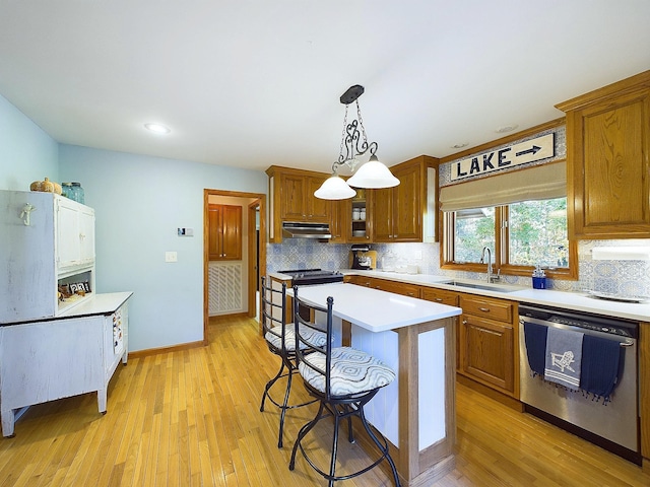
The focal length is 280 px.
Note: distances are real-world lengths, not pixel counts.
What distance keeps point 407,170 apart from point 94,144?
3.57m

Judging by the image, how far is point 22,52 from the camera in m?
1.52

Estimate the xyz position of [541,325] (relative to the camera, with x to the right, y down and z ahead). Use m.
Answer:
(1.55, 0.58, 1.98)

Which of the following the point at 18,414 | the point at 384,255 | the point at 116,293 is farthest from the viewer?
the point at 384,255

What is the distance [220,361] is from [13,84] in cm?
284

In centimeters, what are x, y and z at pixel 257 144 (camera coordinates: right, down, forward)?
(-71, -104, 291)

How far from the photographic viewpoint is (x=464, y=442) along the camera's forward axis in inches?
71.8

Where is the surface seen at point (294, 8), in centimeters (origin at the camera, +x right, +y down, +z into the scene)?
(-14, -106, 125)

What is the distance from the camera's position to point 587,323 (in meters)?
1.77

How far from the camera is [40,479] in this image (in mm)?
1539

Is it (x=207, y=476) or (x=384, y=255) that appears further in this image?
(x=384, y=255)

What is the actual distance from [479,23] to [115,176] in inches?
142

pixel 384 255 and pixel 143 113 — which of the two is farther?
pixel 384 255

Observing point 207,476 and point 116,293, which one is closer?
point 207,476

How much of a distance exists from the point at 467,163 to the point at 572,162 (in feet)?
3.63

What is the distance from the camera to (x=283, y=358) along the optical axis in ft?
5.96

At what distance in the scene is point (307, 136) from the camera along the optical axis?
8.82 feet

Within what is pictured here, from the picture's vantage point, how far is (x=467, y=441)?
1.83m

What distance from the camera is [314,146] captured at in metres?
2.97

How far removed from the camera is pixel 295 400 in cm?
230

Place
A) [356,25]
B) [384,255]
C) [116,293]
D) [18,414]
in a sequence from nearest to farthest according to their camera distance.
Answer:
[356,25] → [18,414] → [116,293] → [384,255]

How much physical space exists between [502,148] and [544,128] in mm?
395

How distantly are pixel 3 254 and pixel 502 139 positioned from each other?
419 centimetres
